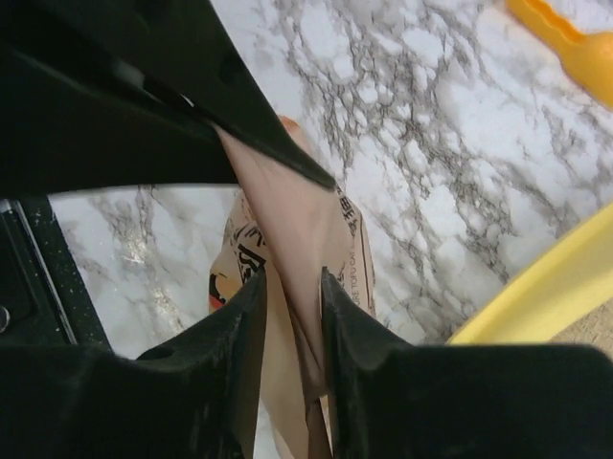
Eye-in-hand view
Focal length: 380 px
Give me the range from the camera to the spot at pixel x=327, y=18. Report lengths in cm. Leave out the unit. 44.8
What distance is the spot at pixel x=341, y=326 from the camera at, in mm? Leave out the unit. 91
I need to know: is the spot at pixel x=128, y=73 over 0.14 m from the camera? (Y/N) N
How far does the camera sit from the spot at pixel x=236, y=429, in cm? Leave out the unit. 8.5
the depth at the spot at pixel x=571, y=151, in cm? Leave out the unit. 42.7
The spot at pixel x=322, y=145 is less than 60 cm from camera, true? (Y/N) Y
